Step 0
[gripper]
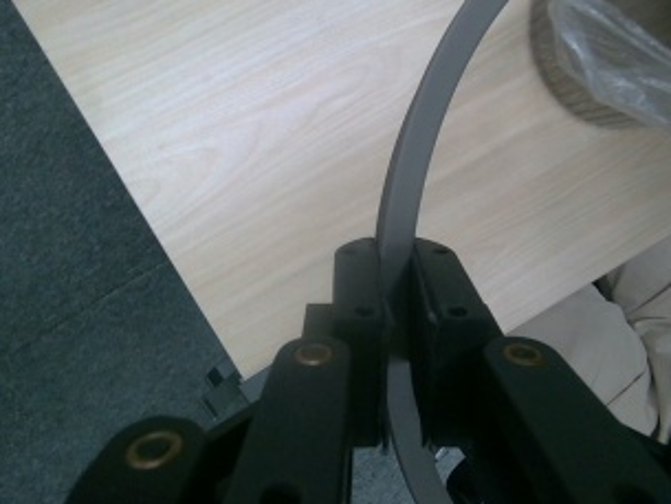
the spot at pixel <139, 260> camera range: 1.02 meters
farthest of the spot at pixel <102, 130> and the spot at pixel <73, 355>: the spot at pixel <73, 355>
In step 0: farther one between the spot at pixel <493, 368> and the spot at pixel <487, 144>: the spot at pixel <487, 144>
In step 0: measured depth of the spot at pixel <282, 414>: 0.06 meters
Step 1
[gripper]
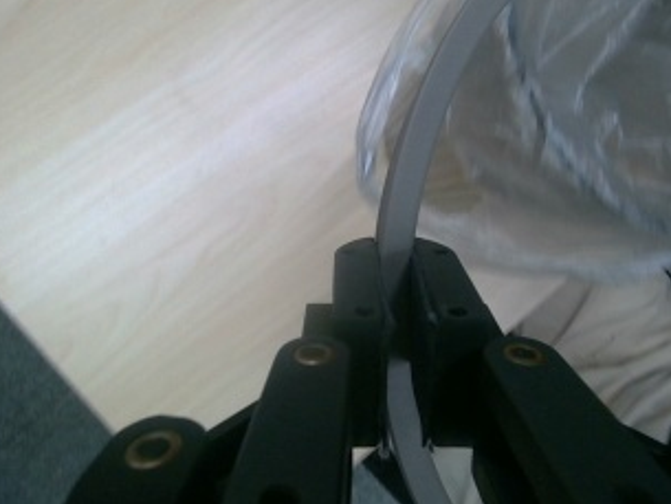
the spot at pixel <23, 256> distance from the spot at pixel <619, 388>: 0.61 meters
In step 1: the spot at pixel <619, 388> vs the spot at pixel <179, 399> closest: the spot at pixel <179, 399>
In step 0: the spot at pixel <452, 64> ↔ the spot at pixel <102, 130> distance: 0.33 meters
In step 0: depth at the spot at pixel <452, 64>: 0.10 meters
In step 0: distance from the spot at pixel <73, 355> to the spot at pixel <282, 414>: 1.13 meters
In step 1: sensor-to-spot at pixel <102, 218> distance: 0.41 meters
